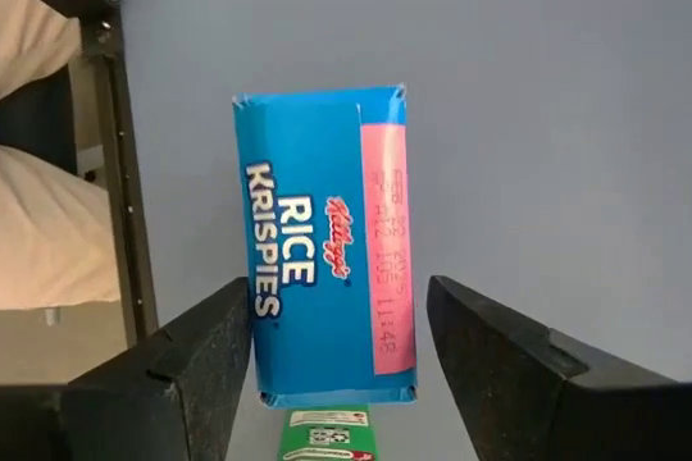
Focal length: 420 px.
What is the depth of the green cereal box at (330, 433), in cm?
20.5
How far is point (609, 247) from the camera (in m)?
0.20
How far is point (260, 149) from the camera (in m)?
0.09
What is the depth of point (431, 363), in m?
0.21
